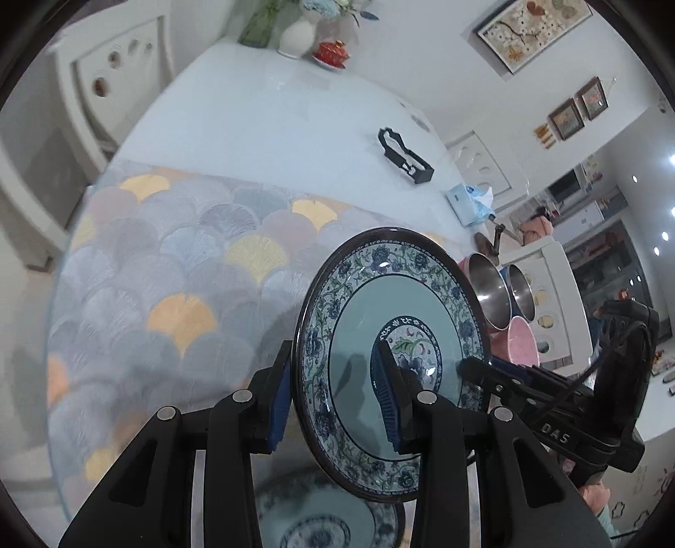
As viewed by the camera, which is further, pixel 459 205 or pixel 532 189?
pixel 532 189

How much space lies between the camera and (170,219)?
7.78 inches

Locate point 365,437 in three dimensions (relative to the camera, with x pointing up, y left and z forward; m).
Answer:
(-0.083, -0.017, 0.118)

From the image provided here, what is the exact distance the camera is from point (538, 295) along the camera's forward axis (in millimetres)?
512

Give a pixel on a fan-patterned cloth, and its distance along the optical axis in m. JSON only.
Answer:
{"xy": [177, 269], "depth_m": 0.187}

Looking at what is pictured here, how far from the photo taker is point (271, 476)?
0.154 meters

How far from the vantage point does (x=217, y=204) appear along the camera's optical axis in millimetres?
228

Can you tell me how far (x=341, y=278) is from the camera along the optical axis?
138mm

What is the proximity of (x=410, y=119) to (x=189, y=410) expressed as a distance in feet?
2.915

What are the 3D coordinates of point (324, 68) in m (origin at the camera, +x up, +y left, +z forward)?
(0.628, 0.029, 0.575)

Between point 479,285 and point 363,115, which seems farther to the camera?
point 363,115

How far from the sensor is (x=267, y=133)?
32.5cm

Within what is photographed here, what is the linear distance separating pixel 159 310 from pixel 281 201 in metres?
0.168

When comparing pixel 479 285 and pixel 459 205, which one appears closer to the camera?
pixel 479 285

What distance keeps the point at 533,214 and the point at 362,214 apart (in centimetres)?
434.5

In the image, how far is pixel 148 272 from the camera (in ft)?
0.566

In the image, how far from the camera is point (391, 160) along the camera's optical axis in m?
0.461

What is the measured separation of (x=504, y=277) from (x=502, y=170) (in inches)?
19.00
